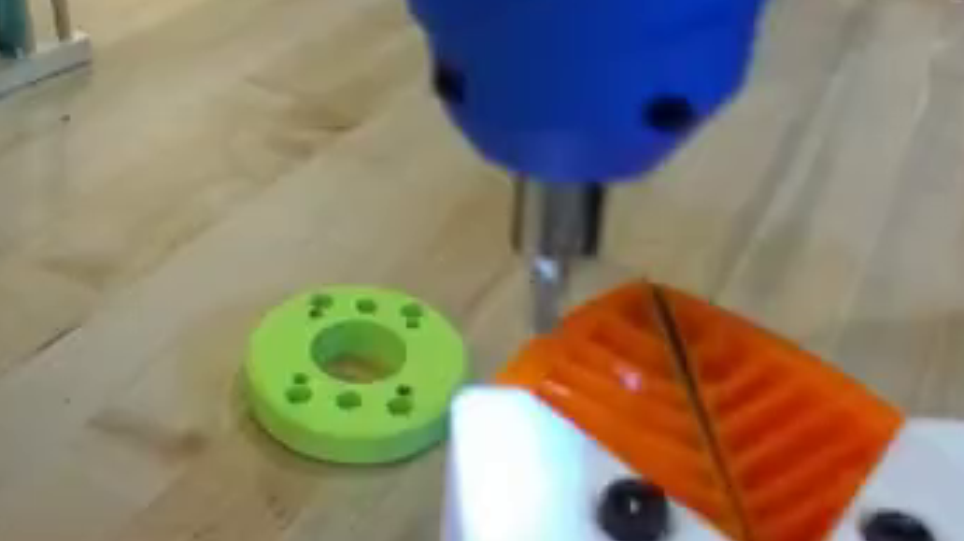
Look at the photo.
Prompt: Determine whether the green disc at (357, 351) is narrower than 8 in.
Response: Yes

